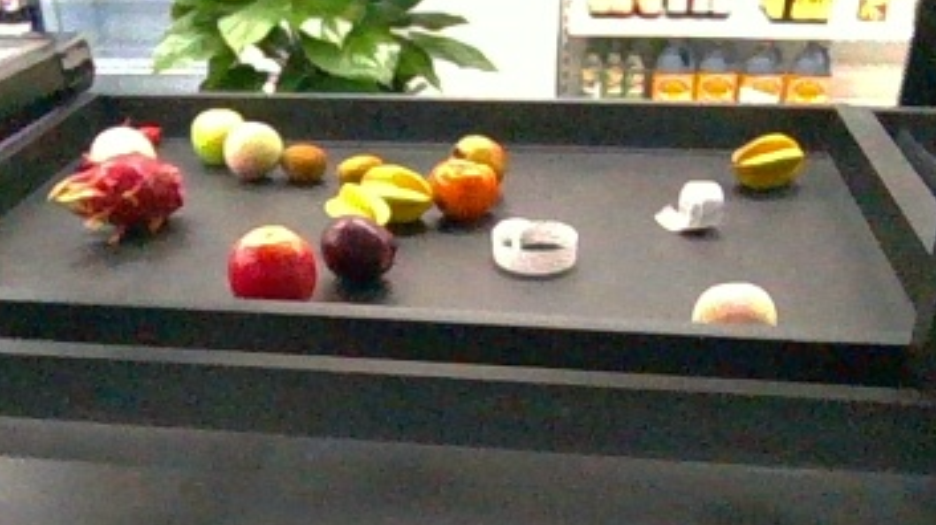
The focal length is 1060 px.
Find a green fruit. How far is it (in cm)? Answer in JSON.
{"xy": [213, 125], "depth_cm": 149.6}
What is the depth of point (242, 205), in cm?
136.0
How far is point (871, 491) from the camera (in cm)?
81.4
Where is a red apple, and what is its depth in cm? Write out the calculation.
Pixel: (271, 261)
Edges: (229, 262), (314, 262)
Apparent span = 314 − 229 = 85 px
Real span ≈ 8.8 cm
Distance from the camera = focal length × real span / apparent span = 1060 × 8.8 / 85 = 109.7 cm
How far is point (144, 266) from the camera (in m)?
1.20
